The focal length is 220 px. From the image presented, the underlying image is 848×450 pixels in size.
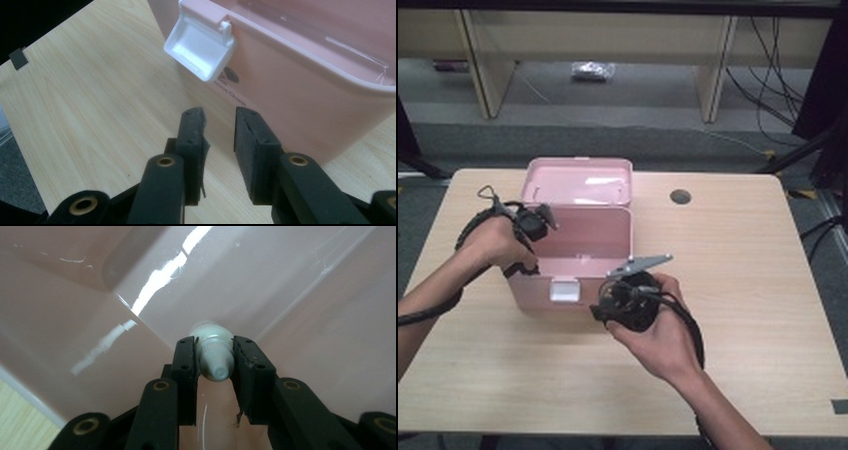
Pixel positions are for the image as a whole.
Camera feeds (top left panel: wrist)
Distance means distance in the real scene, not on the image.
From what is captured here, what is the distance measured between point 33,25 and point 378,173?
570 mm

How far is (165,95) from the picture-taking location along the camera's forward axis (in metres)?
0.27

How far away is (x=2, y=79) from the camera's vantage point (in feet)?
1.09

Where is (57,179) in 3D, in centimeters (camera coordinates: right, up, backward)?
(-15.1, -7.3, -24.0)

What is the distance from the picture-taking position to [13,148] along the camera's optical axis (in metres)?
1.05

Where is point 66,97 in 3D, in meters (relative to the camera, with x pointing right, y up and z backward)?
(-0.173, 0.019, -0.293)

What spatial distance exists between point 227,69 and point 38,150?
24.2 cm

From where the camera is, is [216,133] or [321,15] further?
[321,15]

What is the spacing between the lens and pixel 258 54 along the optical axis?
0.401ft

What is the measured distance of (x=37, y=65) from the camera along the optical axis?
0.33m

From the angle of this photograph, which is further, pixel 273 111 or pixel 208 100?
pixel 208 100

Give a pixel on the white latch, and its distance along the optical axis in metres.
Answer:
(201, 40), 0.141 metres

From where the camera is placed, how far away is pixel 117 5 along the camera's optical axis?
0.36 metres

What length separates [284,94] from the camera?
0.379ft

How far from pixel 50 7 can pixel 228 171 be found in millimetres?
453

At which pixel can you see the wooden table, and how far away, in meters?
(97, 104), 0.278 meters

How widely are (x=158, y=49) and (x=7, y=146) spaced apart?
3.842ft

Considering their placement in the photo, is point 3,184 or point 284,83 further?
point 3,184

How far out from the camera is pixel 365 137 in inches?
7.96
